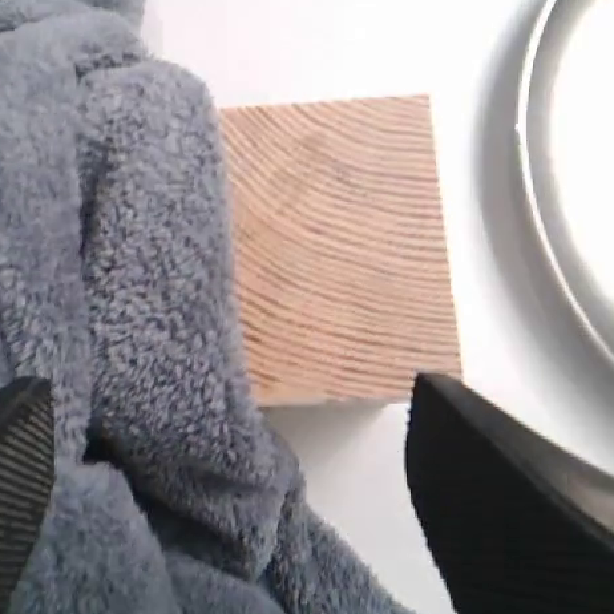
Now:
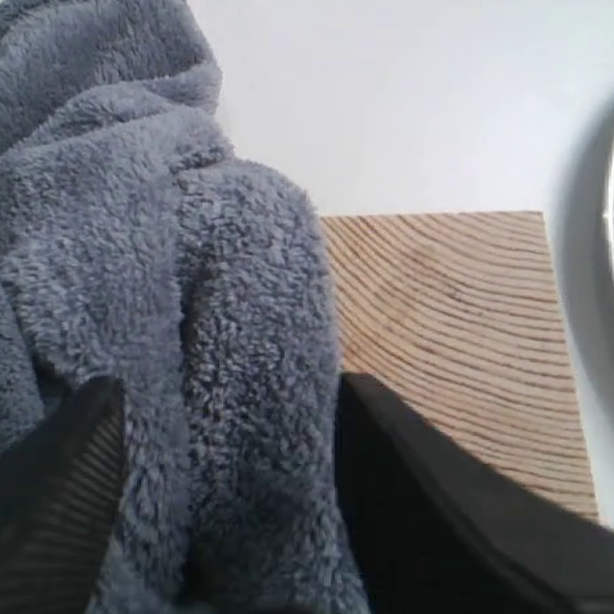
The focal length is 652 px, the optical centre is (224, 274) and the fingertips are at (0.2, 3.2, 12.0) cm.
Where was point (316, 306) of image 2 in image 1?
[208, 189]
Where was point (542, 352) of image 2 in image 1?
[421, 228]
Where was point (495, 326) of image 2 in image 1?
[378, 206]
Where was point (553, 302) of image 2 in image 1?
[434, 181]
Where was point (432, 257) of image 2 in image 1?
[324, 143]
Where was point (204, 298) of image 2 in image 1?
[105, 189]
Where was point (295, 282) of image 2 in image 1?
[187, 169]
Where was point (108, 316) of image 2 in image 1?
[3, 201]
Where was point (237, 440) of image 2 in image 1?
[131, 317]
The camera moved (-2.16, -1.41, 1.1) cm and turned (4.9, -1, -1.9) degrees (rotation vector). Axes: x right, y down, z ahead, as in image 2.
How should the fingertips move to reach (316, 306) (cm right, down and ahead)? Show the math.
Same point in image 1: (208, 189)
Lens distortion: small
Corrected for the turn = (208, 189) rotated by (-4.9, 1, 1.9) degrees = (221, 245)
Parallax in x = 221 - 316 = -95 px
Pixels from centre = 221 - 224 = -3 px
Depth = (focal length * move right - pixels from centre * move ahead) / parallax = (652 * (-2.16) - (-3) * 1.1) / (-95) = (-1408.32 - (-3.3)) / (-95) = -1405.02 / (-95) = 14.8 cm
Right of the camera = (x - centre x) * depth / focal length = (316 - 224) * 14.8 / 652 = 2.1 cm
Down from the camera = (y - centre y) * depth / focal length = (306 - 274) * 14.8 / 652 = 0.7 cm
Offset = (right, down, depth) - fingertips = (2.1, 0.7, 14.8) - (0.2, 3.2, 12.0) = (1.9, -2.5, 2.8) cm
If I closed now, would that point be between the fingertips? no
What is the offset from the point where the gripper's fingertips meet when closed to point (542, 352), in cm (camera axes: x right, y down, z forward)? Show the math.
Same point in image 1: (421, 228)
Lens distortion: small
Corrected for the turn = (421, 228) rotated by (-4.9, 1, 1.9) degrees = (434, 290)
Parallax in x = 434 - 542 = -108 px
Pixels from centre = 434 - 224 = 210 px
Depth = (focal length * move right - pixels from centre * move ahead) / parallax = (652 * (-2.16) - 210 * 1.1) / (-108) = (-1408.32 - 231) / (-108) = -1639.32 / (-108) = 15.2 cm
Right of the camera = (x - centre x) * depth / focal length = (542 - 224) * 15.2 / 652 = 7.4 cm
Down from the camera = (y - centre y) * depth / focal length = (352 - 274) * 15.2 / 652 = 1.8 cm
Offset = (right, down, depth) - fingertips = (7.4, 1.8, 15.2) - (0.2, 3.2, 12.0) = (7.2, -1.4, 3.2) cm
If I closed now, would that point be between the fingertips? no
